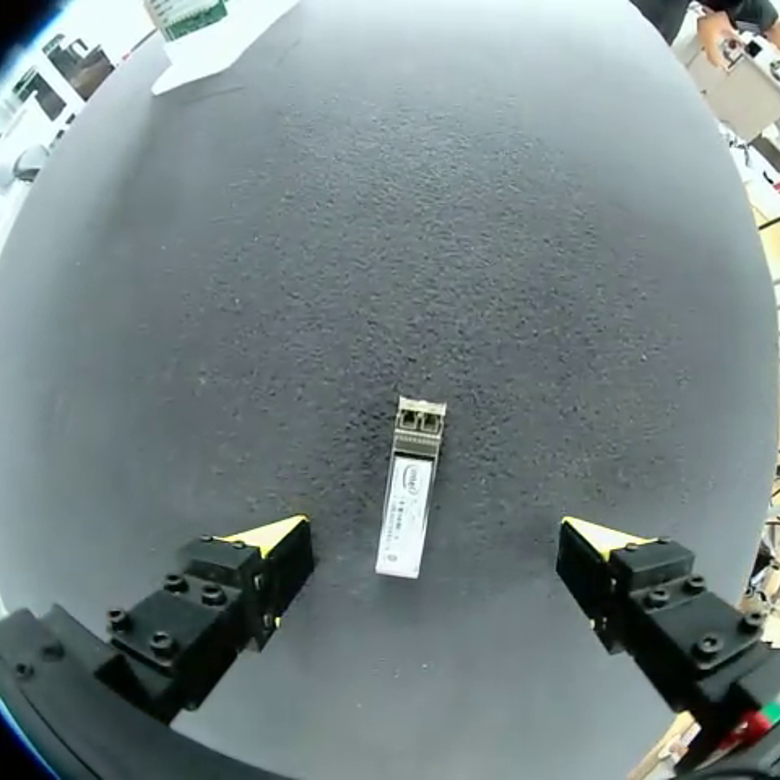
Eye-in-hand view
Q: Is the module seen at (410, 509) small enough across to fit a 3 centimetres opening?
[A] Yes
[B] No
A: A
